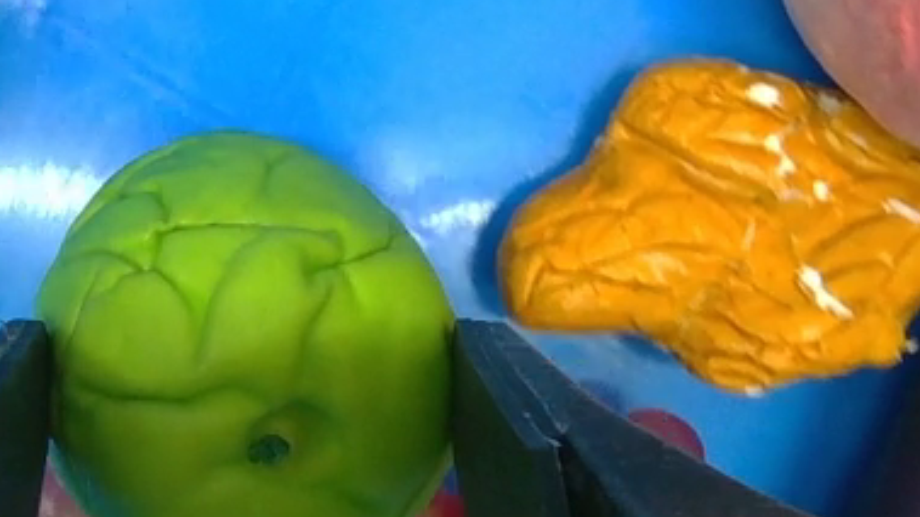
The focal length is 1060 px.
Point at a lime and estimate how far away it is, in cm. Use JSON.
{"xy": [243, 307], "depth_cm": 12.9}
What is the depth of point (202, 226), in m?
0.14
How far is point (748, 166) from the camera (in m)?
0.20
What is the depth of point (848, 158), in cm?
19.8
